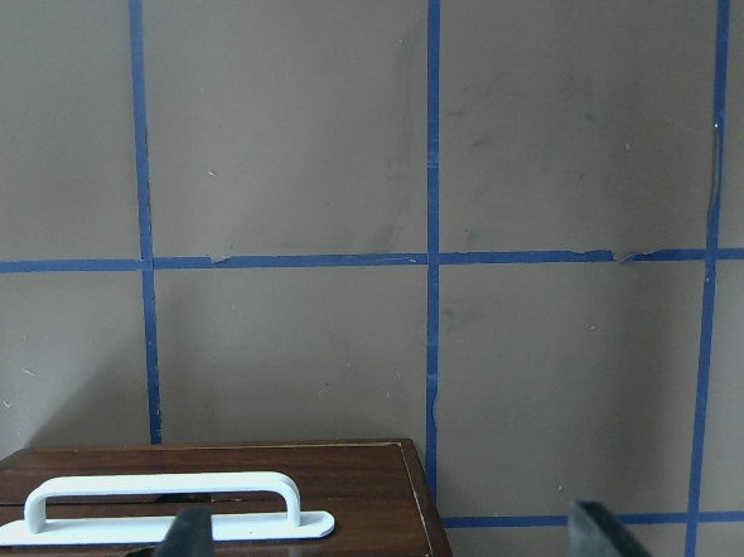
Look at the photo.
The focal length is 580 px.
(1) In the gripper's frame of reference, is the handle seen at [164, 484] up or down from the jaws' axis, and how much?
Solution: down by 7.1 cm
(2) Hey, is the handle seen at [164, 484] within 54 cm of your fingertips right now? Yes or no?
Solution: yes
